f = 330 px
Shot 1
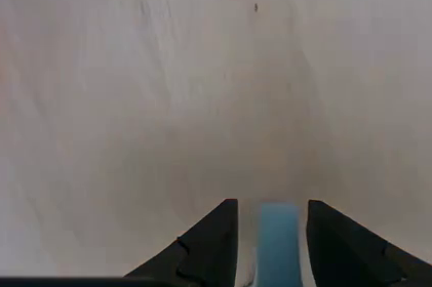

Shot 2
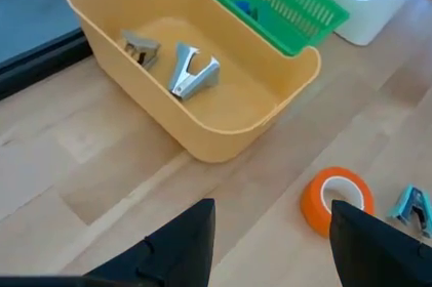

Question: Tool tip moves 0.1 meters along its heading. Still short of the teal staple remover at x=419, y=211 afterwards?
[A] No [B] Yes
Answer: B

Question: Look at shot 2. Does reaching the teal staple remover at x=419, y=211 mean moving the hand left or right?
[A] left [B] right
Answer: B

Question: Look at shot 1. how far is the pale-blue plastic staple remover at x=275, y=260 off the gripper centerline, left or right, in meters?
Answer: Right 0.003 meters.

